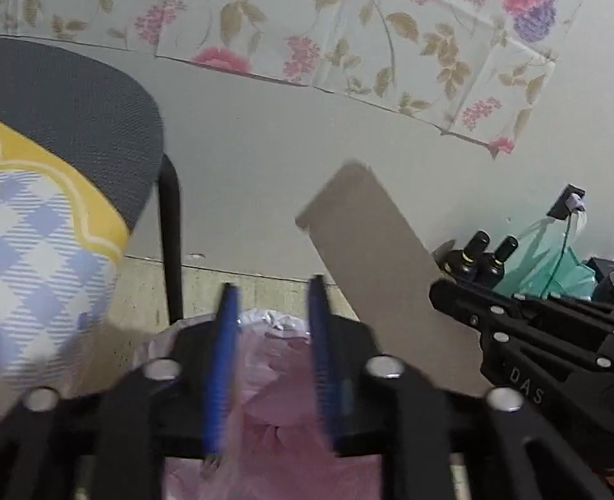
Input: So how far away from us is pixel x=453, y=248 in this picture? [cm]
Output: ~81.1 cm.
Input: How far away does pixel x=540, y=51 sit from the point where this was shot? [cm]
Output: ~49.5 cm.
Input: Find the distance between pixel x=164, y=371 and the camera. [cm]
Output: ~7.5 cm.
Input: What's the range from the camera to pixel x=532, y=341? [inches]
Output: ~5.8 in.
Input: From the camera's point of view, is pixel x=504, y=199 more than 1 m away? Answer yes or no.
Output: No.
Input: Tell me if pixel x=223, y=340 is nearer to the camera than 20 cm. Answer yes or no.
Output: Yes.
